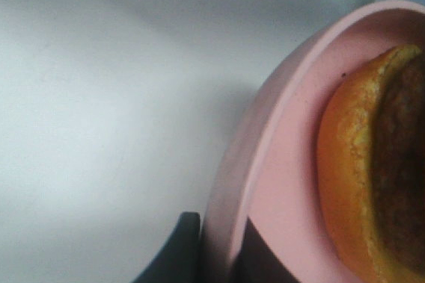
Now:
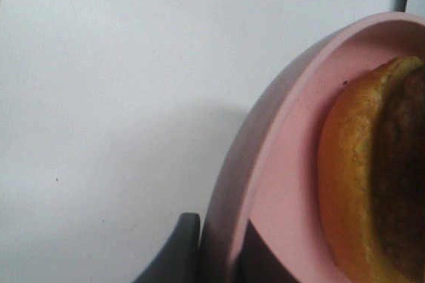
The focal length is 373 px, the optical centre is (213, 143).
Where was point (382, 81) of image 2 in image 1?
moved
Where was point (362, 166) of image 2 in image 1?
moved
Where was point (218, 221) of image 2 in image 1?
moved
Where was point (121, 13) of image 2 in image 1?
out of view
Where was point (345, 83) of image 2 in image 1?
moved
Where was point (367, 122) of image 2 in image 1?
moved
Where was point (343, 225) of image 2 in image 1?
moved
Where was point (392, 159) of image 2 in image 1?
moved
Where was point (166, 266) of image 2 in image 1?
on the gripper
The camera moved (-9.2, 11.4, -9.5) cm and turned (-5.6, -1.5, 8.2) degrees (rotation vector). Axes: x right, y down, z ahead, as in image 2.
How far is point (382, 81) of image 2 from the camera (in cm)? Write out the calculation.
Match in image 1: it moved, so can't triangulate
Estimated depth ≈ 14.2 cm
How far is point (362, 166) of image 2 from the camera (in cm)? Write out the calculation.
Match in image 1: it moved, so can't triangulate
Estimated depth ≈ 13.6 cm
